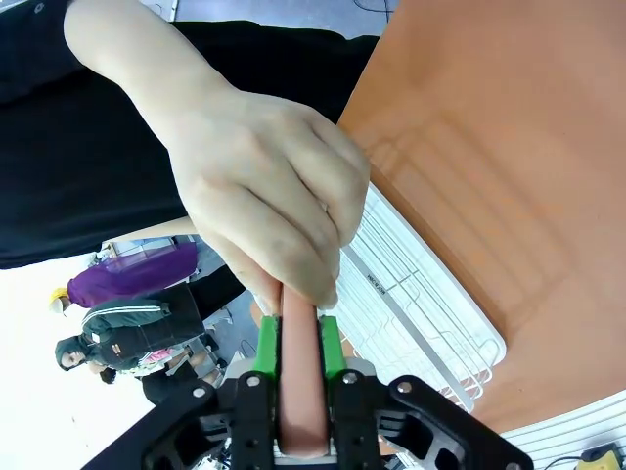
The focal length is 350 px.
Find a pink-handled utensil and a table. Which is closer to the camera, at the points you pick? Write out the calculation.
Pink-handled utensil: at (300, 401), depth ≈ 10.3 cm
Table: at (489, 147), depth ≈ 38.6 cm
Comparison: 10.3 < 38.6
Closer to the camera: pink-handled utensil
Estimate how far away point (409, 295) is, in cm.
56.5
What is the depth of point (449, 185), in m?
0.451
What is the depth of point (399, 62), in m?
0.432
